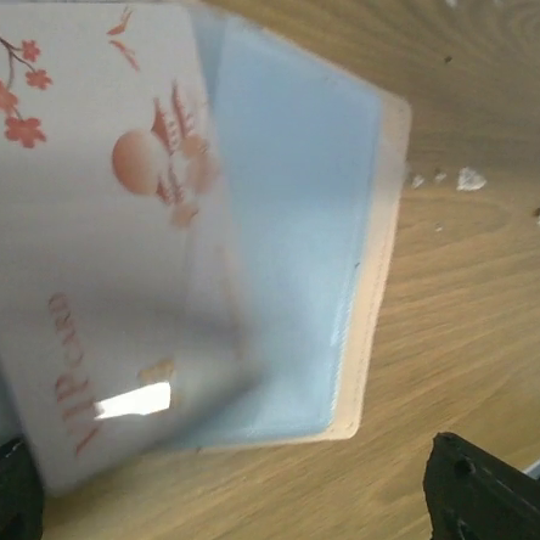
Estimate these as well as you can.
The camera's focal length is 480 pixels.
Tell me the along-axis distance from the gripper's tips to the white card at pixel (60,116). (Unit: mm)
22 mm
Sideways adjustment for the white card at pixel (60,116) in mm?
left: 32 mm
up or down in the cam view to aim at the white card at pixel (60,116)
up
